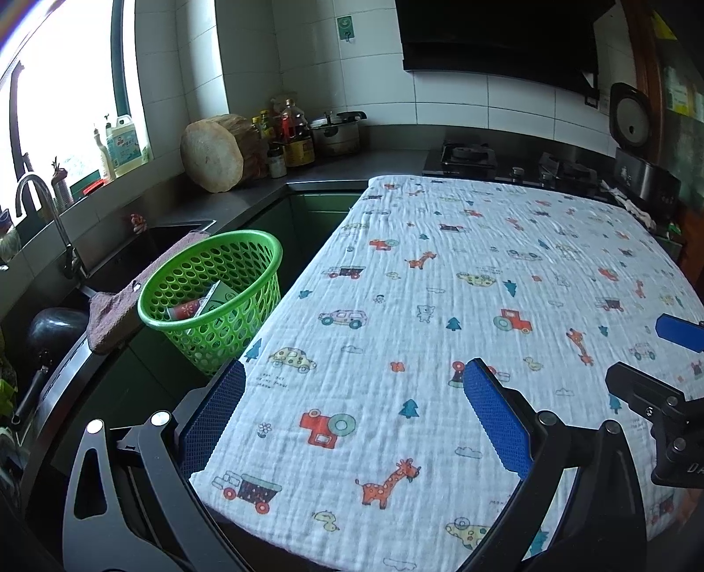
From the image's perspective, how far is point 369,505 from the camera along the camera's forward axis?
5.59 inches

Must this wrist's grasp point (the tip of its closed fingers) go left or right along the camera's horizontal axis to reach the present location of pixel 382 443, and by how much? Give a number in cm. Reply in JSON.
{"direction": "right", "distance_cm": 2.1}

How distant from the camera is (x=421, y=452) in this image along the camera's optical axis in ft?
0.563

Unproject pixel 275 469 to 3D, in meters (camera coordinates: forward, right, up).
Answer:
(0.168, -0.062, -0.143)

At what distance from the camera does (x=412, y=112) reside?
102.5 cm

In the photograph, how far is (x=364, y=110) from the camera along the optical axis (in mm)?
1080

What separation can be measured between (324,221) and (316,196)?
9.6cm

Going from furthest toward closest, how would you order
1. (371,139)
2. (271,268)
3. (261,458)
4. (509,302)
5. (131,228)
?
(371,139), (131,228), (271,268), (509,302), (261,458)

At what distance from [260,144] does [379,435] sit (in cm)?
90.6

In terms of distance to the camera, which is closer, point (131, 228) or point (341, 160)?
point (131, 228)

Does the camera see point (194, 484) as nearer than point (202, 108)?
Yes

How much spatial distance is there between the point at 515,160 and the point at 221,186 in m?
1.184

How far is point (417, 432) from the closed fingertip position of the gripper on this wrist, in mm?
109

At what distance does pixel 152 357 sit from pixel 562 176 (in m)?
1.308

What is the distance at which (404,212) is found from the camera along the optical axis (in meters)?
0.507

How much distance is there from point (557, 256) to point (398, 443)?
367 millimetres

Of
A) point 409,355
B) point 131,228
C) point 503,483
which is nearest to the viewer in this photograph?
point 503,483

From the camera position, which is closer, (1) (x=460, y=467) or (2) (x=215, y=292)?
(1) (x=460, y=467)

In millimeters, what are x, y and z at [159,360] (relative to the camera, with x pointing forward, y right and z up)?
(445, -411, -159)

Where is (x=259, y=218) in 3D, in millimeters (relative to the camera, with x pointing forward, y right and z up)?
(746, -280, 191)

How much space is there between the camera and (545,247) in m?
0.361

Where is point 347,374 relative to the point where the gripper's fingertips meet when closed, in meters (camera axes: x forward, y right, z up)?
(0.108, -0.007, -0.048)

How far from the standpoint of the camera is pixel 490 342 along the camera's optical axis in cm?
24.3

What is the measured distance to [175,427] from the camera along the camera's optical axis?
0.203 ft

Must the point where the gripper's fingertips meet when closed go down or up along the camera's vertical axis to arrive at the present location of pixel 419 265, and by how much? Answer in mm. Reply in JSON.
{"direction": "up", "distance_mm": 61}

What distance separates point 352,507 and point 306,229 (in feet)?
2.909

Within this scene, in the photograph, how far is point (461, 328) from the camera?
0.265 meters
